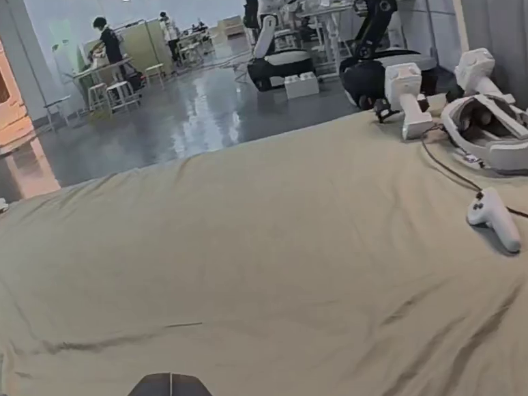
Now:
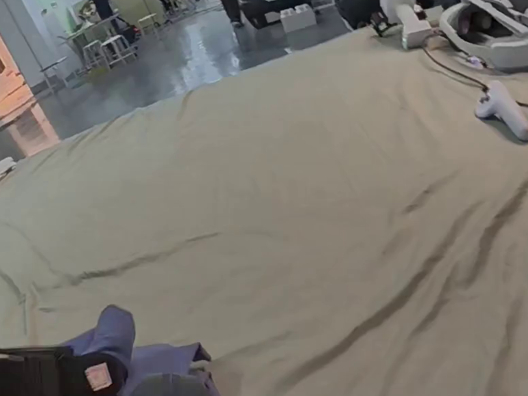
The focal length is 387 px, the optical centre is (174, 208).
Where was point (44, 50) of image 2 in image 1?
[50, 86]
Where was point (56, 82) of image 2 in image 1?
[58, 120]
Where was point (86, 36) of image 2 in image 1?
[93, 77]
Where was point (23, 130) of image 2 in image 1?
[20, 162]
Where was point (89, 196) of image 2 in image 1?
[73, 240]
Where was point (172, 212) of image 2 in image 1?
[150, 266]
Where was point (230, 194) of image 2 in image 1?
[207, 254]
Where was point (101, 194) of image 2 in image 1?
[84, 239]
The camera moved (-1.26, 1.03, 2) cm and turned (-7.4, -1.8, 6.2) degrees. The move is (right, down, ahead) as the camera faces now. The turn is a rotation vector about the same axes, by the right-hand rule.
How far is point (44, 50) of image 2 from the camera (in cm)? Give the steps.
Match in image 1: (50, 86)
Lens distortion: too large to triangulate
Depth ≈ 662.2 cm
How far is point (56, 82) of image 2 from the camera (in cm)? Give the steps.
Match in image 1: (58, 120)
Lens distortion: too large to triangulate
Depth ≈ 685.3 cm
